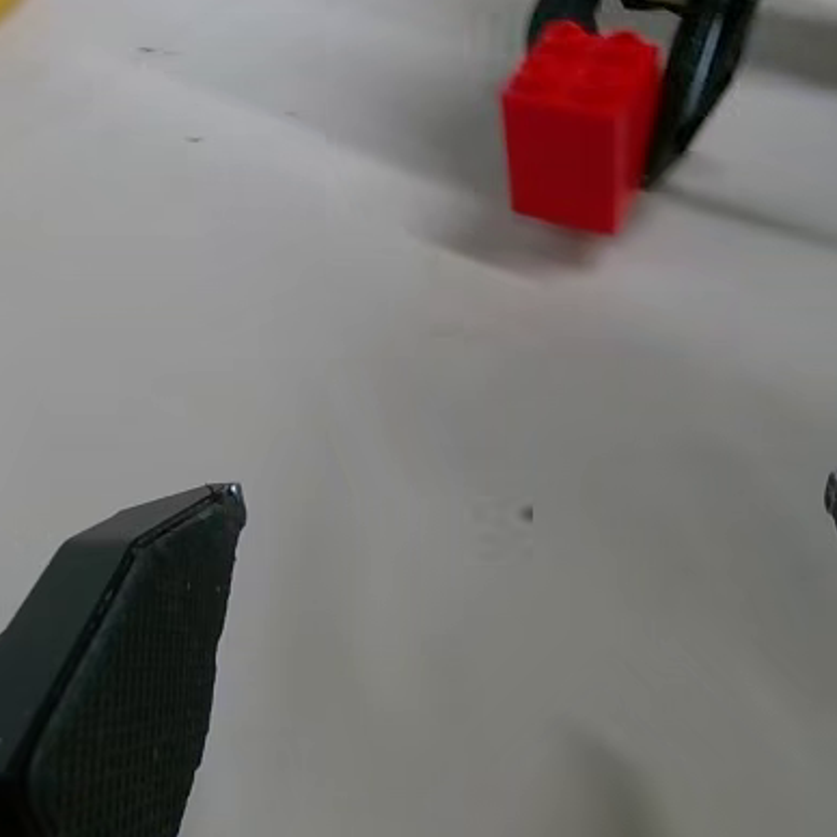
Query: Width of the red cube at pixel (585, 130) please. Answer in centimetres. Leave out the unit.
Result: 3.9
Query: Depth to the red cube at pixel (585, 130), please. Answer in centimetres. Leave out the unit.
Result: 20.4
